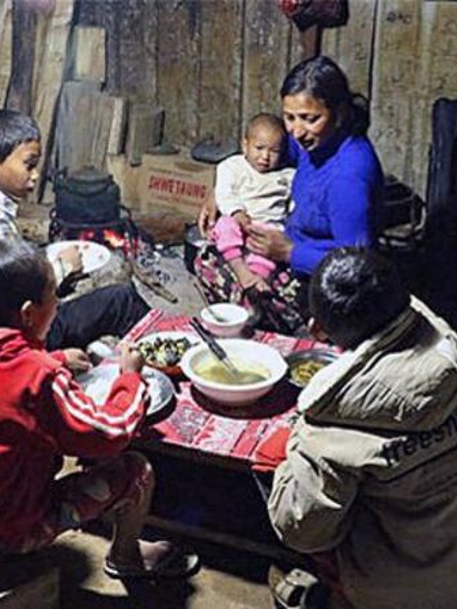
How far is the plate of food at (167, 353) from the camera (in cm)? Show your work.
Edges: (135, 342), (198, 342)
Physical span ≈ 26.3 cm
Span in the image = 198 - 135 = 63 px
Focal length ≈ 940 px
Depth = focal length × physical span / span in the image = 940 × 26.3 / 63 = 392.4 cm
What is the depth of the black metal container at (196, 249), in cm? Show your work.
Edges: (198, 227), (190, 272)
Physical span ≈ 27.4 cm
Span in the image = √((198 - 190)² + (272 - 227)²) = 46 px
Depth = focal length × physical span / span in the image = 940 × 27.4 / 46 = 559.9 cm
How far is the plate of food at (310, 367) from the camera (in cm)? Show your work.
Edges: (291, 383), (332, 349)
Physical span ≈ 21.5 cm
Span in the image = √((332 - 291)² + (383 - 349)²) = 53 px
Depth = focal length × physical span / span in the image = 940 × 21.5 / 53 = 381.3 cm
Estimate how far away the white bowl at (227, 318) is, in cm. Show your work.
Edges: (198, 316), (250, 316)
Physical span ≈ 22.4 cm
Span in the image = 250 - 198 = 52 px
Depth = focal length × physical span / span in the image = 940 × 22.4 / 52 = 404.9 cm
